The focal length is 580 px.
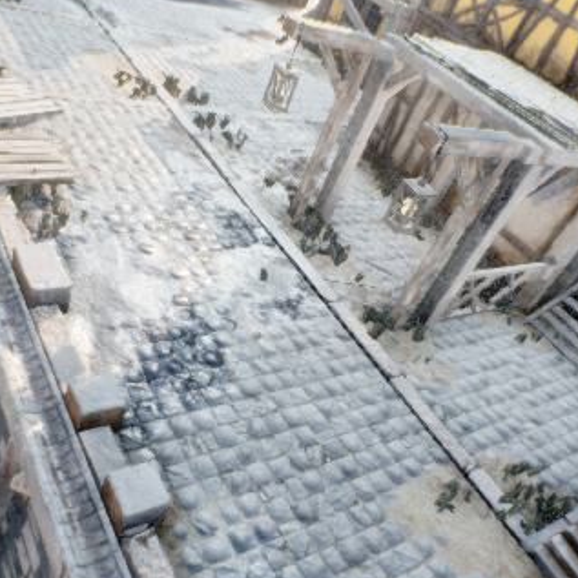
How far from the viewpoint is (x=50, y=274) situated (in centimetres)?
610

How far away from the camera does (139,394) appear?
5.82 metres

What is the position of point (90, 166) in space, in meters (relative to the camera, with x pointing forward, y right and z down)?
(8.76, -3.00, -1.83)

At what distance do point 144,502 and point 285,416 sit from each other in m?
2.11

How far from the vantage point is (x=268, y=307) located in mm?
7691

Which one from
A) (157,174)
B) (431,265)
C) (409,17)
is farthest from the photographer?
(409,17)

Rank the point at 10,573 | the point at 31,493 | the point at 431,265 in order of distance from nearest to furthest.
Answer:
the point at 31,493, the point at 10,573, the point at 431,265

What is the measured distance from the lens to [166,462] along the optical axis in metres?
5.34

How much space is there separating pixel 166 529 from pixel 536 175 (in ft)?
19.0

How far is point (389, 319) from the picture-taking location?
822 cm

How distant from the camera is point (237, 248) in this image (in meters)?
8.49

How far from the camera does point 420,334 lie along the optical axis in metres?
8.20

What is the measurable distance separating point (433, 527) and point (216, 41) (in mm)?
13844

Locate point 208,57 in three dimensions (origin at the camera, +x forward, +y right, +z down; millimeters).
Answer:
(14561, -2004, -5722)

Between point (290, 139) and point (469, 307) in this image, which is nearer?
point (469, 307)

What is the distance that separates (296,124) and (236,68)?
280cm

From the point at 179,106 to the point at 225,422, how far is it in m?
7.57

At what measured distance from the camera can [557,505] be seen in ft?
22.2

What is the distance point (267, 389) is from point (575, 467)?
4125 millimetres

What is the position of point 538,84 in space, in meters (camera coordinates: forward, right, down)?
(9.25, 3.87, -3.16)

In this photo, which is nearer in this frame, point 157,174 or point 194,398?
point 194,398

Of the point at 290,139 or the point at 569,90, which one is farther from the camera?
the point at 290,139

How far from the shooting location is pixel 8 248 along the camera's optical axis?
6.53 meters
